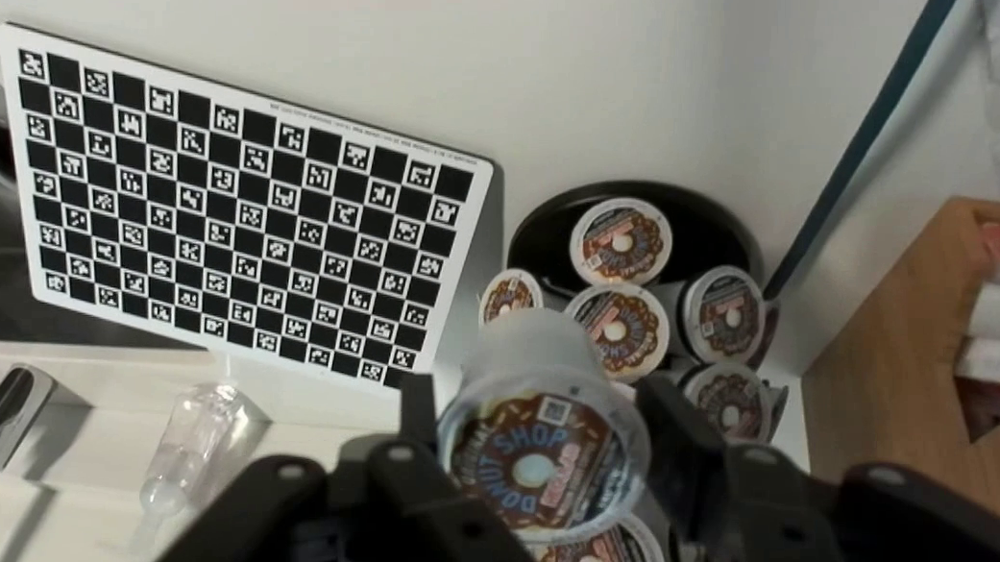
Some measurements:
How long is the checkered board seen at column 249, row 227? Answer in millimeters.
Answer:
I'd guess 296mm.
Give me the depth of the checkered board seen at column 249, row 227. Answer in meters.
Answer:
Around 0.458m.
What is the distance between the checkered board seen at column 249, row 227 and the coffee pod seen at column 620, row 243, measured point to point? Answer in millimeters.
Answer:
Roughly 235mm in a straight line.
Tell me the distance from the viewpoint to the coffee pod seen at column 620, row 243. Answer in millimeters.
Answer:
358mm.
